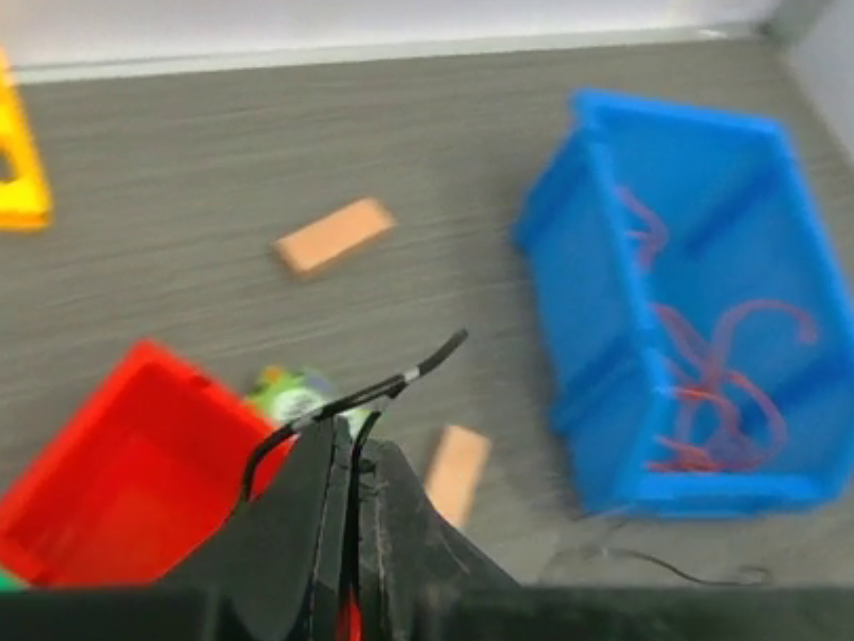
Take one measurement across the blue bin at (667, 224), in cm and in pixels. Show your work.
Actual size ≈ 17.4 cm
Edge pixels: (545, 329), (837, 271)
Size in pixels = √((837 - 545)² + (329 - 271)²) = 298 px
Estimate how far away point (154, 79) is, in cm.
60.3
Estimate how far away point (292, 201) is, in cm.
58.7
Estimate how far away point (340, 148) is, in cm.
62.0
